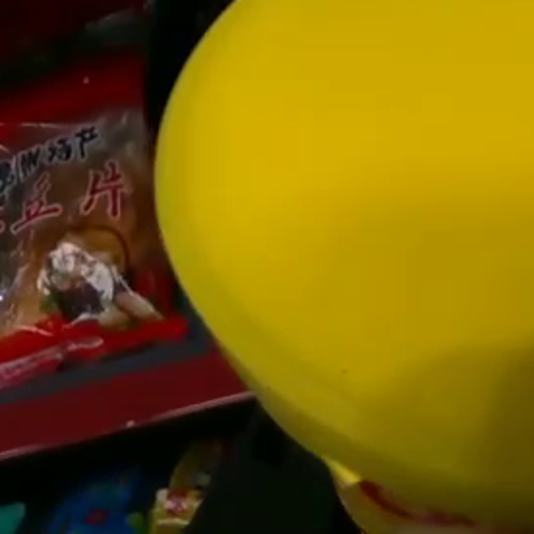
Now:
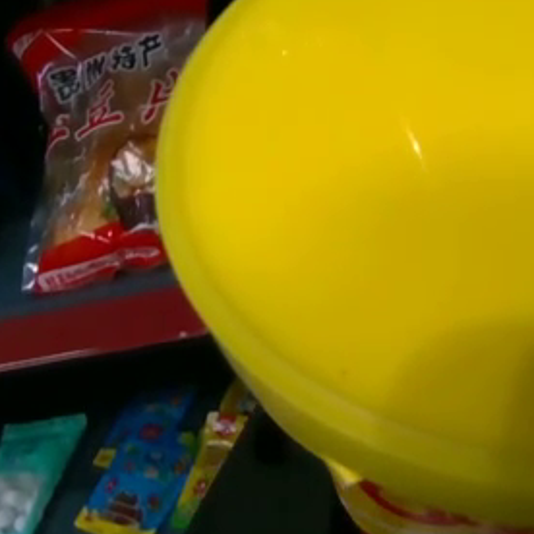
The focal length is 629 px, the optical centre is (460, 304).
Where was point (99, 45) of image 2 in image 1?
[33, 138]
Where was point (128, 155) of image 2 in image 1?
[68, 246]
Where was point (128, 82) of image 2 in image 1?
[65, 174]
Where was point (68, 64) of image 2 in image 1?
[1, 158]
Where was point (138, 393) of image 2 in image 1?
[82, 476]
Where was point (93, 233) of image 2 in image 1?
[34, 326]
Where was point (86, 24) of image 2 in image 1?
[18, 117]
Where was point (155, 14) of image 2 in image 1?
[90, 106]
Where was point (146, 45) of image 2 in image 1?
[82, 136]
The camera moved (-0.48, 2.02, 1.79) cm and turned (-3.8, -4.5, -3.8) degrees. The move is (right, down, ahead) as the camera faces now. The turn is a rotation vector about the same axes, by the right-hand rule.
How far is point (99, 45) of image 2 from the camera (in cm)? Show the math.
Same point in image 1: (33, 138)
Lens distortion: too large to triangulate
Depth by eye ≈ 52.2 cm
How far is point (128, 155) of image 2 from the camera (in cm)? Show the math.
Same point in image 1: (68, 246)
Lens distortion: too large to triangulate
Depth by eye ≈ 48.2 cm
